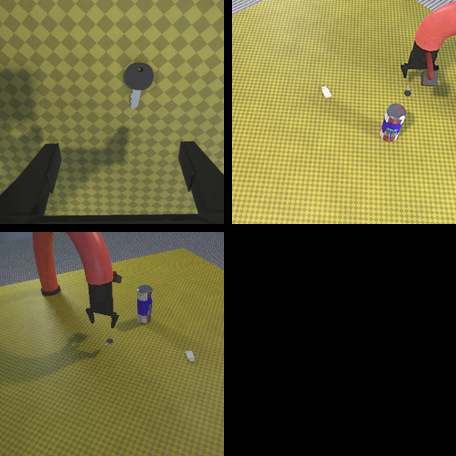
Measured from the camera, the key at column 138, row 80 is 19.3 centimeters away.
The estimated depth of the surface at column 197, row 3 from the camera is 16.4 centimeters.
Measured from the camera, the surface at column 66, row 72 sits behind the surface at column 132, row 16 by 2.6 centimeters.
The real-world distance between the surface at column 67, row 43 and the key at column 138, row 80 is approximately 6.0 centimeters.
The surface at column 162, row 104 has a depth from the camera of 20.7 centimeters.
